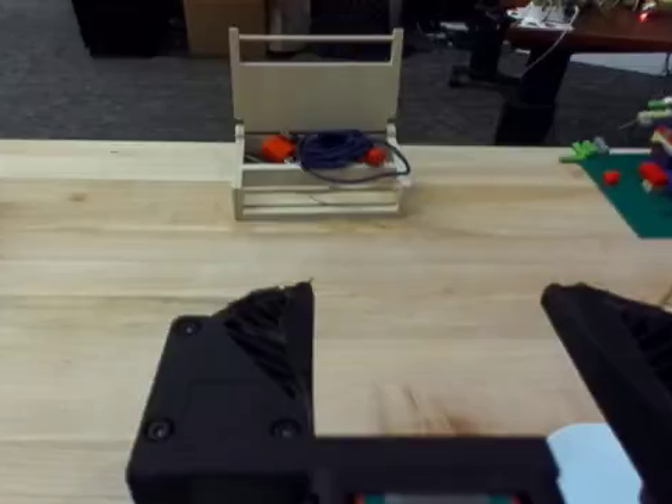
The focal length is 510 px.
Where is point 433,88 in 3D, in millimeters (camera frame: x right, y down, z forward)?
(526, -886, 2805)

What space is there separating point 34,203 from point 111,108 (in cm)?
231.3

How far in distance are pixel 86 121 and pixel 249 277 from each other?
2.424 m

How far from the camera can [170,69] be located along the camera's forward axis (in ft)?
9.781

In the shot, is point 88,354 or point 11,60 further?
point 11,60

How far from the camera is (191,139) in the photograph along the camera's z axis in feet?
7.870

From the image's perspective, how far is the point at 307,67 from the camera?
0.556 meters

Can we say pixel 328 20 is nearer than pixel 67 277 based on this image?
No

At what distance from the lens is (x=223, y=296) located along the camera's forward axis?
1.513ft

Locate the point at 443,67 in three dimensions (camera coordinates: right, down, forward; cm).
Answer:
(62.3, -107.6, 302.2)

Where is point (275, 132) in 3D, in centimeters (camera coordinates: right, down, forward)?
(-7.2, -14.0, 59.6)

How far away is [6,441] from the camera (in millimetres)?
350

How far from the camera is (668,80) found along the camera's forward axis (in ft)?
9.744

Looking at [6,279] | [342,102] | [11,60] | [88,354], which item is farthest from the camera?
[11,60]

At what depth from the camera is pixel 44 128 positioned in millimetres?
2420

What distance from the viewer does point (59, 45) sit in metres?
3.187

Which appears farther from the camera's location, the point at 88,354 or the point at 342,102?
the point at 342,102

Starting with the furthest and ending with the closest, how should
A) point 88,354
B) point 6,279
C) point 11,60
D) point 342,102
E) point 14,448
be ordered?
point 11,60
point 342,102
point 6,279
point 88,354
point 14,448

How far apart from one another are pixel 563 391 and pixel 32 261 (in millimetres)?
488

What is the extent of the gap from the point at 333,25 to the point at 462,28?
850 mm

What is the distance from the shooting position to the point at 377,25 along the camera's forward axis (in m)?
2.974

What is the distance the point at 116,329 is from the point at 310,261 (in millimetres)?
187

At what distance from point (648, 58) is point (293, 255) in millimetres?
3270
